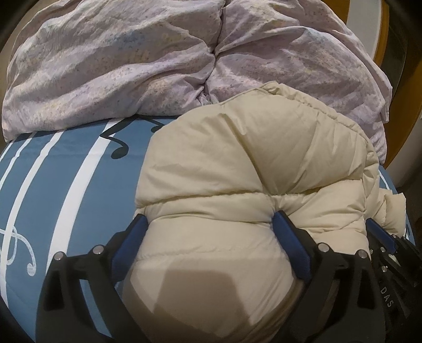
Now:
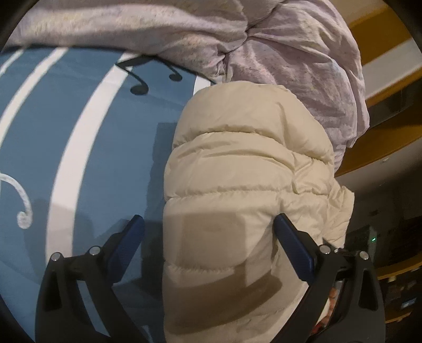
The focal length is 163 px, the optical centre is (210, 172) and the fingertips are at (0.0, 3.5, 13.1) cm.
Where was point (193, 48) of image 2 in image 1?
[161, 93]
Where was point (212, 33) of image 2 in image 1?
[173, 70]
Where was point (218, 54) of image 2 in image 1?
[195, 88]
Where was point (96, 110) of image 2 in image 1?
[82, 180]
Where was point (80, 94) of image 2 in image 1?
[70, 169]
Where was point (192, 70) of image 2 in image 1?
[174, 115]
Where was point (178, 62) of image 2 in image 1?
[158, 113]
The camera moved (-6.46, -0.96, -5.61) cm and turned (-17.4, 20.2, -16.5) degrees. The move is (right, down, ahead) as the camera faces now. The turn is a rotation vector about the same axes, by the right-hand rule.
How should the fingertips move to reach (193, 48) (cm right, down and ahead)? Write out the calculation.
Match in image 1: (161, 93)
Lens distortion: too large to triangulate
Estimated depth ≈ 19.4 cm
Right of the camera ≈ -2.6 cm
Down from the camera ≈ -18.7 cm
Offset = (right, down, depth) − fingertips = (-2.6, -18.7, 19.4) − (0.0, 3.5, 13.1) = (-2.6, -22.2, 6.3) cm
If I closed now, would that point be between the fingertips? no
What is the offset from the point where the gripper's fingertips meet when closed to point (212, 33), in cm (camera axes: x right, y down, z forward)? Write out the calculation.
Match in image 1: (173, 70)
Lens distortion: too large to triangulate
Estimated depth ≈ 18.5 cm
Right of the camera ≈ 0.4 cm
Down from the camera ≈ -21.7 cm
Offset = (right, down, depth) − fingertips = (0.4, -21.7, 18.5) − (0.0, 3.5, 13.1) = (0.4, -25.2, 5.4) cm
If I closed now, would that point be between the fingertips? no
